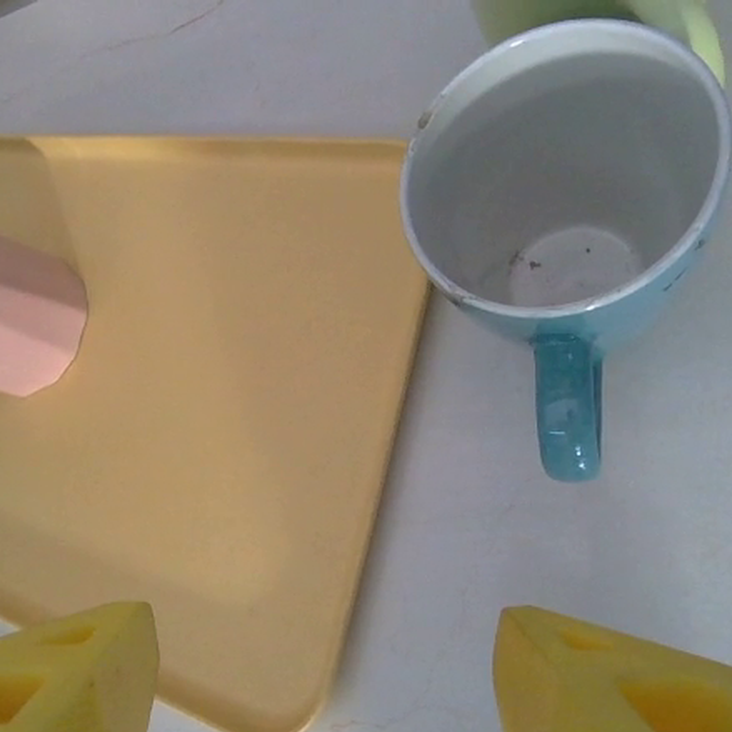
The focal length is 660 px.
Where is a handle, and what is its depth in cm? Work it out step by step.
Location: (566, 359)
Edges: (566, 335), (572, 480)
Span in pixels = √((572 − 566)² + (480 − 335)²) = 145 px
Real span ≈ 4.0 cm
Depth = focal length × real span / span in pixels = 660 × 4.0 / 145 = 18.2 cm
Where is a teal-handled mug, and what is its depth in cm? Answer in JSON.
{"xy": [566, 170], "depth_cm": 22.4}
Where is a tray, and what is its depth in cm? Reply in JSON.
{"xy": [195, 474], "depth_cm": 31.7}
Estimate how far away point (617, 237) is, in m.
0.26
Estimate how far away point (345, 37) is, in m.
0.33
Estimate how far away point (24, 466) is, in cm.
36.6
